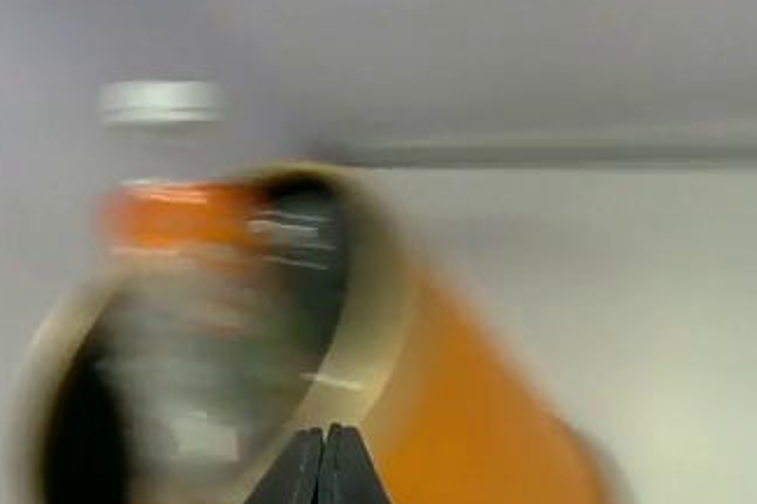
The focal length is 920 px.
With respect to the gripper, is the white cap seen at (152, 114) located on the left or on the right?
left
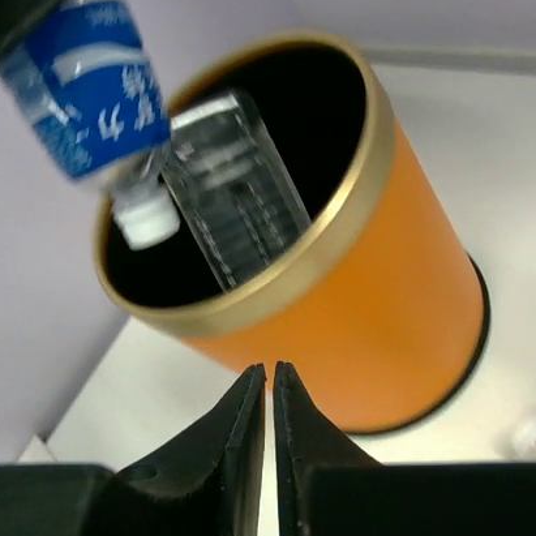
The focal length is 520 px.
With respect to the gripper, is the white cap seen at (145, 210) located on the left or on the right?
left
